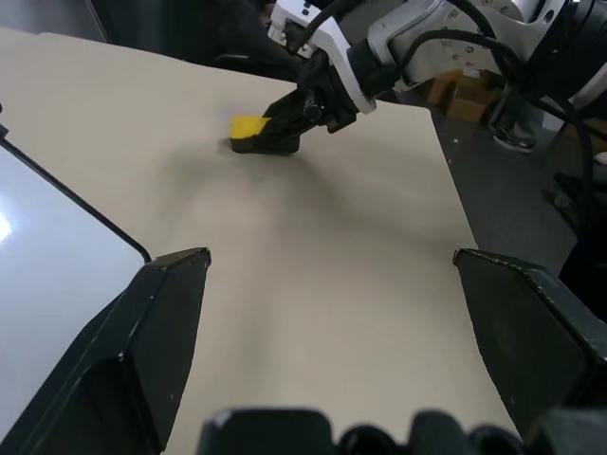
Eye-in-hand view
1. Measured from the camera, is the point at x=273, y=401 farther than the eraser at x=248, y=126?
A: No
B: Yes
A
